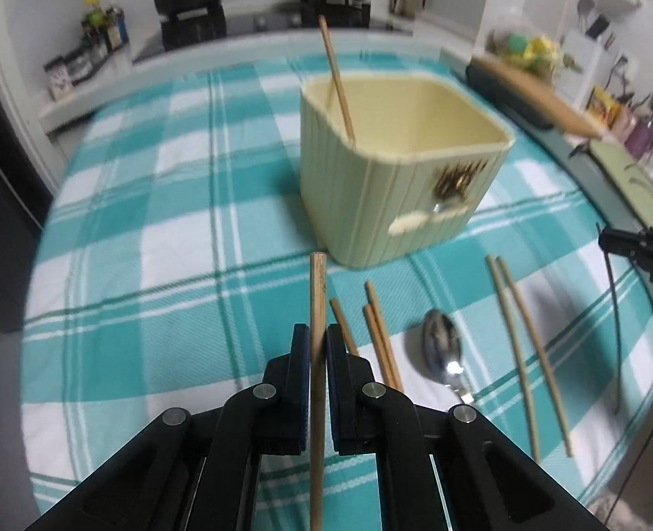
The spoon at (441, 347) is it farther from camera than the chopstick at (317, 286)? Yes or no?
Yes

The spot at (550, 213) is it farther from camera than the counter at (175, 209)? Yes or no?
Yes

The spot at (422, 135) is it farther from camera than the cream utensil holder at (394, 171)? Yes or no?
Yes

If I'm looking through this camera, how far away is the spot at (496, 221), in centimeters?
It's roughly 31.5 cm from the lens.

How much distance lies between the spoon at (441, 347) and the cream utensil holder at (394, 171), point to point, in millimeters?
Straight line: 131 mm.

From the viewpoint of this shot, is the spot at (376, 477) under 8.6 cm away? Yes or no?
No

